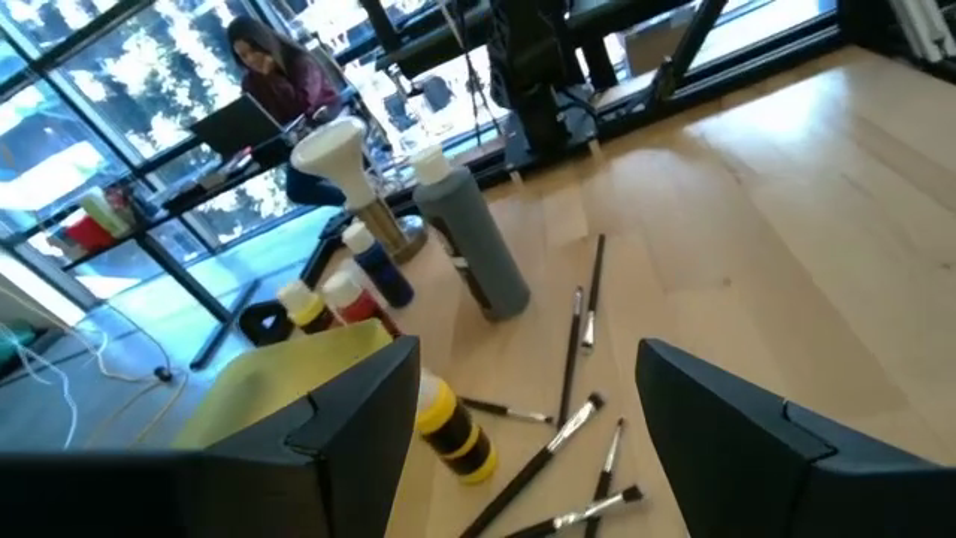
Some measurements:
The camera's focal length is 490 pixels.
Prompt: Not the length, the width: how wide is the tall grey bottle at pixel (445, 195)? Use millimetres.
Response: about 44 millimetres

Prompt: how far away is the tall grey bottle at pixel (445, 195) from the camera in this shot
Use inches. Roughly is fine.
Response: about 14 inches

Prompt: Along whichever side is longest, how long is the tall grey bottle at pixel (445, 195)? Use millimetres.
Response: about 164 millimetres

